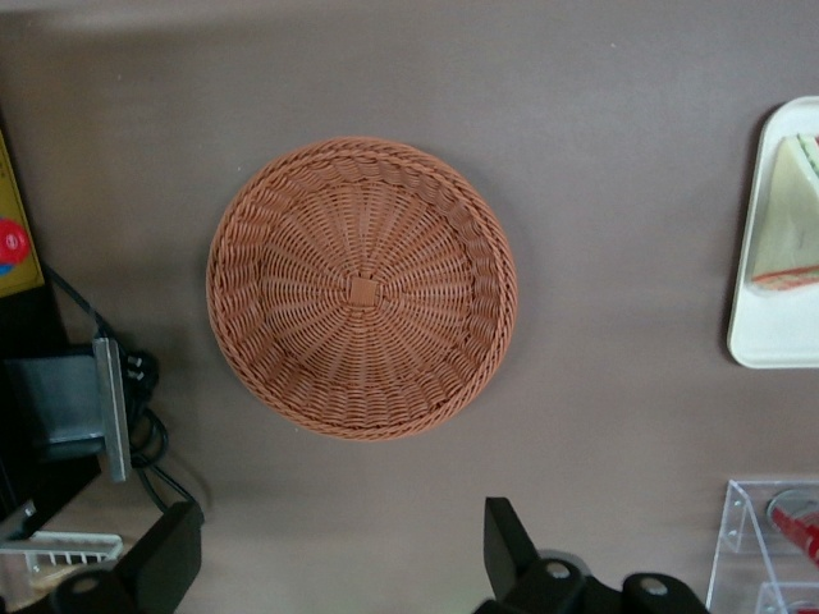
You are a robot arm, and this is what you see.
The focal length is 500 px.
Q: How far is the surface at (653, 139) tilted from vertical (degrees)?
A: roughly 90 deg
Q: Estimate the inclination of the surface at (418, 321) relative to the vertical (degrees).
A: roughly 88 deg
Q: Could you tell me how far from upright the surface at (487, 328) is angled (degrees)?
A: roughly 33 deg
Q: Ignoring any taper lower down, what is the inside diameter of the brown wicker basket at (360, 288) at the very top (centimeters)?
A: roughly 27.7 cm
